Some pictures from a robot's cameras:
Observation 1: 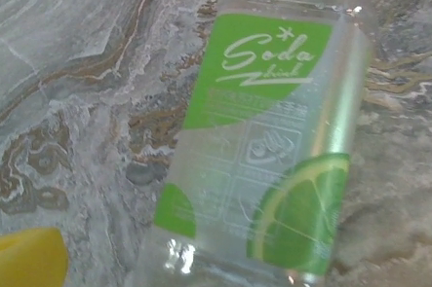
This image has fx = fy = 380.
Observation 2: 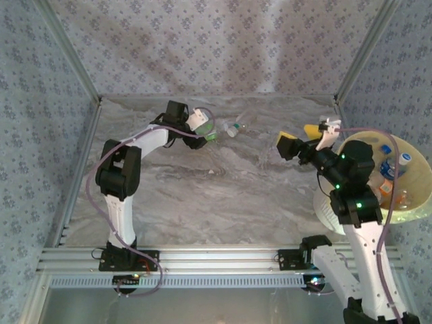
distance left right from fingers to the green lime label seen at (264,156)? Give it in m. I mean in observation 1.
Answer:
right: 0.004
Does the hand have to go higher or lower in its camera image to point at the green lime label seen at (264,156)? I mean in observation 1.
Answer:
up
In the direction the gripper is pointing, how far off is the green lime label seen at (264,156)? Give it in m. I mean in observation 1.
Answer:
0.023
